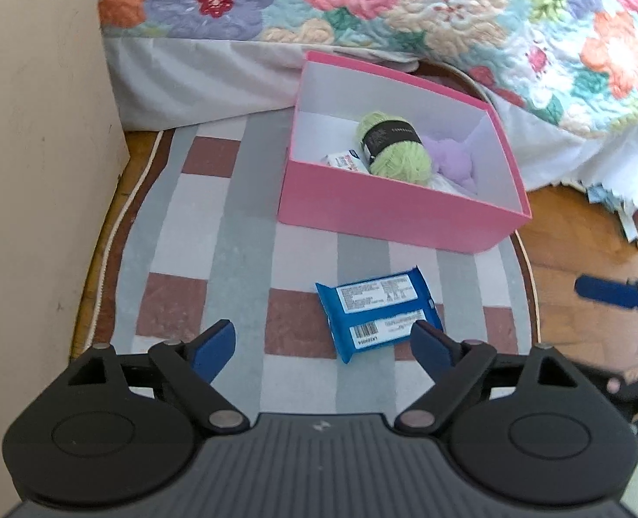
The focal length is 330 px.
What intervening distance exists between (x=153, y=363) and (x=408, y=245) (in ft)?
1.166

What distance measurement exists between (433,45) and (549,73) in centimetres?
19.0

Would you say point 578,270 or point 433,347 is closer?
point 433,347

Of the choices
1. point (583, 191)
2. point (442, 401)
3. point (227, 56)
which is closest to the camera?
point (442, 401)

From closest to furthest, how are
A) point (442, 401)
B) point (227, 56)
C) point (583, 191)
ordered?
point (442, 401) < point (227, 56) < point (583, 191)

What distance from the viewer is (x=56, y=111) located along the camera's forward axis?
18.1 cm

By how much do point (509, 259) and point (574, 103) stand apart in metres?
0.279

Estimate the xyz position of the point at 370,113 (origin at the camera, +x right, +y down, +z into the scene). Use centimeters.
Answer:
(6.8, -19.5, 40.2)

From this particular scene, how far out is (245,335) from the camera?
304 mm

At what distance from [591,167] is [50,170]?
886 mm

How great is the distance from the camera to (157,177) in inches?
14.19

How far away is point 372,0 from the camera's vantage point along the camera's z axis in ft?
1.063

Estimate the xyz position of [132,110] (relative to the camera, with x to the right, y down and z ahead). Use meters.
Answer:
(-0.250, -0.197, 0.350)

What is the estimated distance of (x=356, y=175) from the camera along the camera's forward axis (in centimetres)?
28.2

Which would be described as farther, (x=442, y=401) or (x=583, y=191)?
(x=583, y=191)

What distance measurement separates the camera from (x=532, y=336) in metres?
0.378

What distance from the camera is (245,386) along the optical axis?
0.925ft

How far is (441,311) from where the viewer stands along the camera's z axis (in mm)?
364

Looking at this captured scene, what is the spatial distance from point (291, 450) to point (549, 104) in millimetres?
544

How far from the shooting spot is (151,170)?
0.364 meters

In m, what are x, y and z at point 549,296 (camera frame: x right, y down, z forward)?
(0.369, 0.063, 0.425)

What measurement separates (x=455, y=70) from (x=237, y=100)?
32.1 cm

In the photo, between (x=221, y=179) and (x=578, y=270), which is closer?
(x=221, y=179)
